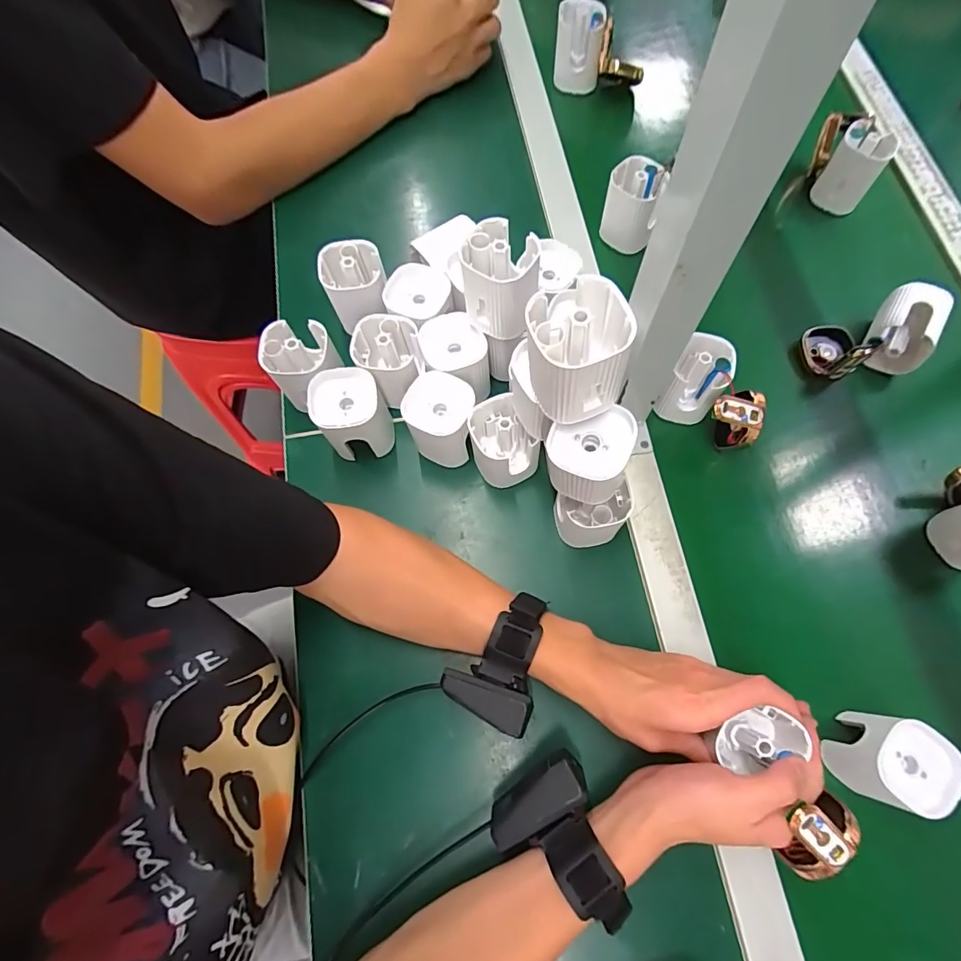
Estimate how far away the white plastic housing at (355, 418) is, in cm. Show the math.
Edges: (350, 367), (350, 461)
True span ~ 8.3 cm
Span in the image = 461 - 367 = 94 px
Focal length ~ 460 px
Depth = focal length * true span / span in the image = 460 * 8.3 / 94 = 40.6 cm
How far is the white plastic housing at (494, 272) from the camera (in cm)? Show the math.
Edges: (499, 219), (499, 339)
True span ~ 9.7 cm
Span in the image = 339 - 219 = 120 px
Depth = focal length * true span / span in the image = 460 * 9.7 / 120 = 37.2 cm
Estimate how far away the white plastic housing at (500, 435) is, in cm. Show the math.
Edges: (480, 403), (523, 482)
True span ~ 7.7 cm
Span in the image = sqrt((523 - 480)**2 + (482 - 403)**2) = 90 px
Depth = focal length * true span / span in the image = 460 * 7.7 / 90 = 39.4 cm
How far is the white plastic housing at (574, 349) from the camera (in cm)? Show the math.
Edges: (582, 274), (582, 421)
True span ~ 8.7 cm
Span in the image = 421 - 274 = 147 px
Depth = focal length * true span / span in the image = 460 * 8.7 / 147 = 27.2 cm
